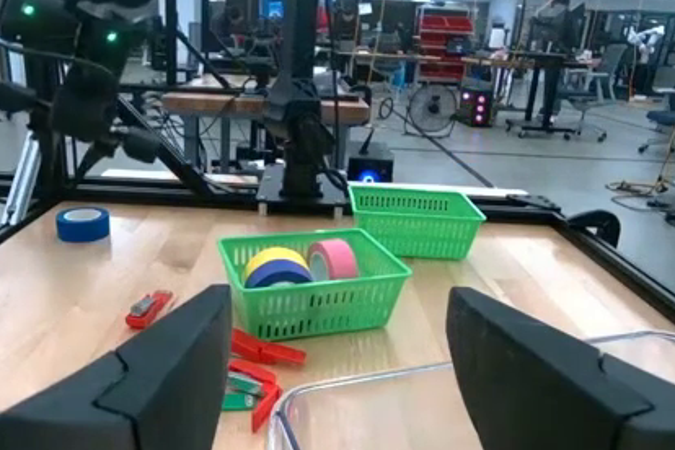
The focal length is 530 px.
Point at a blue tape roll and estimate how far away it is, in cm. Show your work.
Position in the image: (82, 222)
Opposite edges: (56, 225), (110, 225)
Apparent span = 110 - 56 = 54 px
Actual span ≈ 6.0 cm
Depth = focal length * actual span / apparent span = 530 * 6.0 / 54 = 58.9 cm
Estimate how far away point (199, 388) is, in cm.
8.2
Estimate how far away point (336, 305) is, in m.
0.444
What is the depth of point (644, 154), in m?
4.425
